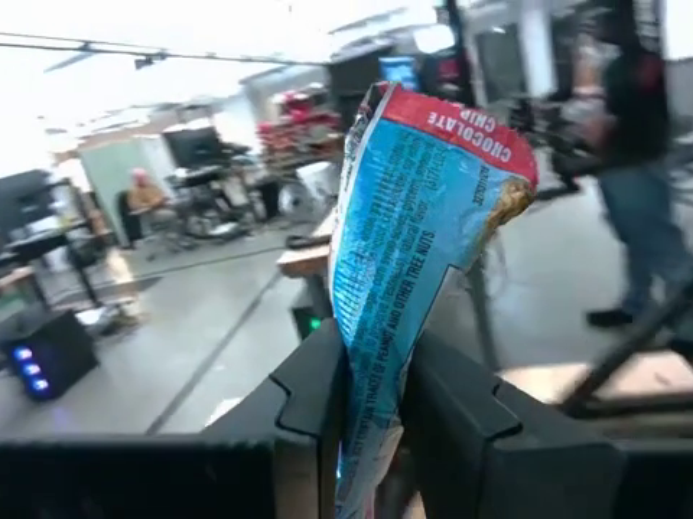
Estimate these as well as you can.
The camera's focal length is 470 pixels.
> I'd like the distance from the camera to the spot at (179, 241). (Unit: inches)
About 231.5 in
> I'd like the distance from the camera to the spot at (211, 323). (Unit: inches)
About 147.1 in
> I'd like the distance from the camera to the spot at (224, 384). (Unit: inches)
About 111.9 in
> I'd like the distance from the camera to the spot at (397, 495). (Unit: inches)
About 17.6 in
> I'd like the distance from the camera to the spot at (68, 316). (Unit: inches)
About 138.3 in
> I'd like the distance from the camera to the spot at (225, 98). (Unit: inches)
About 219.2 in
